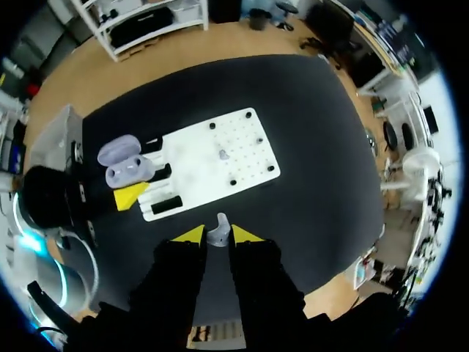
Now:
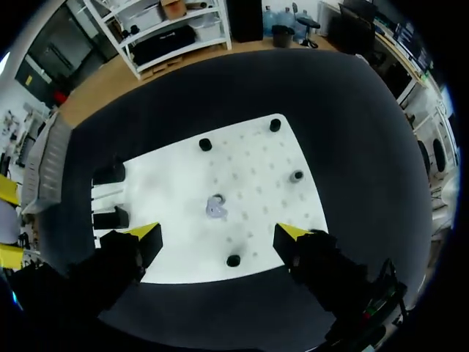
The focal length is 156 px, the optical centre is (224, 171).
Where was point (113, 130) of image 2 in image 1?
[138, 117]
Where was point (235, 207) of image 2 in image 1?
[230, 156]
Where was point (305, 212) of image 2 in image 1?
[266, 158]
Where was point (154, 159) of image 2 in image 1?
[181, 134]
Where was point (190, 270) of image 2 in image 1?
[210, 193]
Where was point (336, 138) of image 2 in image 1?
[284, 121]
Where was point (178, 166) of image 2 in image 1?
[197, 138]
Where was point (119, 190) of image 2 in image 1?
[159, 156]
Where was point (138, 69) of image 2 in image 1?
[115, 51]
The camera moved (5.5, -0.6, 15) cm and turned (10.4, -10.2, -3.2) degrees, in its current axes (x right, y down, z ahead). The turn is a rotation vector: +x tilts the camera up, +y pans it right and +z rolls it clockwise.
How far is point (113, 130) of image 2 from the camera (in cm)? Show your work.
In image 1: (138, 117)
Lens distortion: too large to triangulate
Depth ≈ 21.6 cm
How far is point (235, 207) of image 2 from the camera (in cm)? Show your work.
In image 1: (230, 156)
Lens distortion: small
With the camera's turn undone = (230, 156) rotated by (-10.4, 10.2, 3.2) degrees = (258, 186)
Disparity in x = 258 - 235 = 23 px
Pixels from centre = 258 - 224 = 34 px
Depth = (focal length * move right - pixels from centre * move ahead) / disparity = (156 * 5.5 - 34 * 15) / 23 = (858 - 510) / 23 = 348 / 23 = 15.1 cm
